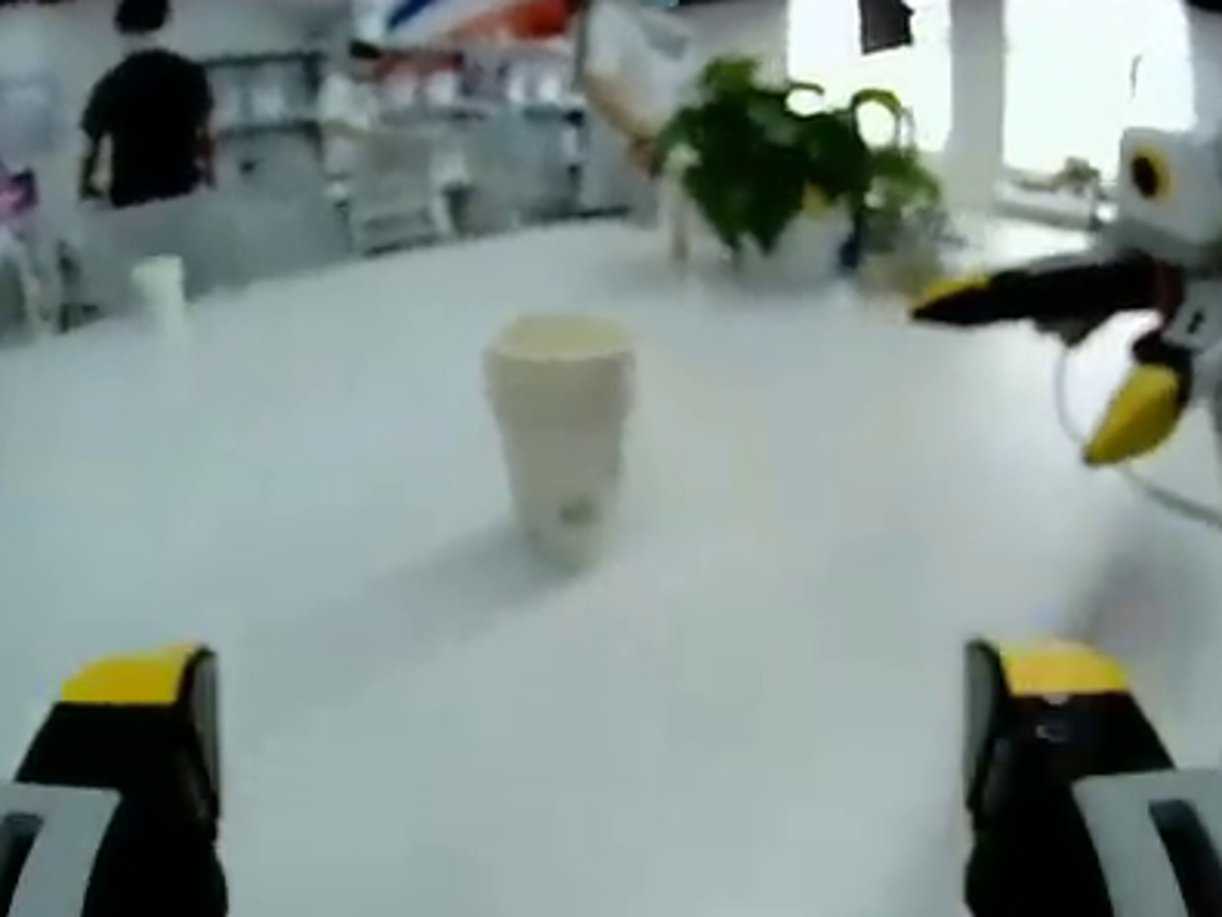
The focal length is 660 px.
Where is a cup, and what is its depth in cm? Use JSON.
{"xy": [556, 368], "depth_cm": 27.2}
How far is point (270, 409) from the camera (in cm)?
51.6
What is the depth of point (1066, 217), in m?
2.51
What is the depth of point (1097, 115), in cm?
351.7
